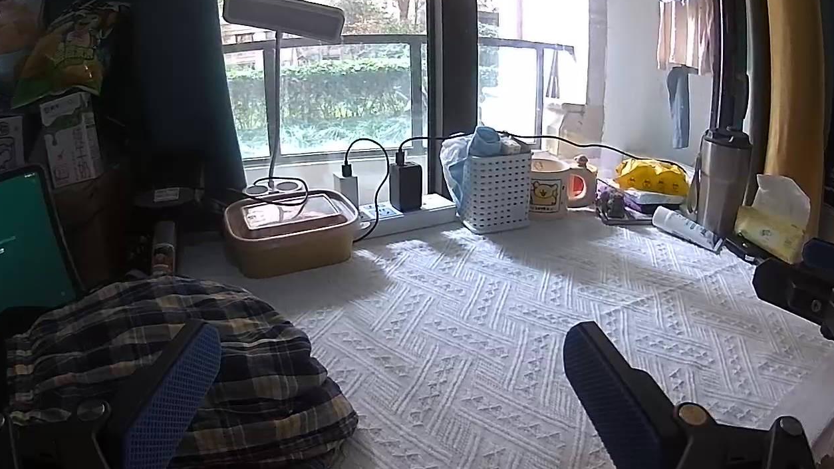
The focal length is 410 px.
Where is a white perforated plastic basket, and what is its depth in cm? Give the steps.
Pixel: (497, 186)
Opposite edges: (495, 232), (498, 156)
Apparent span = sqrt((498 - 495)**2 + (232 - 156)**2) = 76 px
Physical span ~ 10.9 cm
Distance = focal length * physical span / apparent span = 410 * 10.9 / 76 = 58.8 cm
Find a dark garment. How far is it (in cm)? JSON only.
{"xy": [679, 75], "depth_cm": 146.5}
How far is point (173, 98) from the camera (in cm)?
46.7
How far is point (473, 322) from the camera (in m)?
0.378
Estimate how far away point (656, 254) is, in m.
0.467
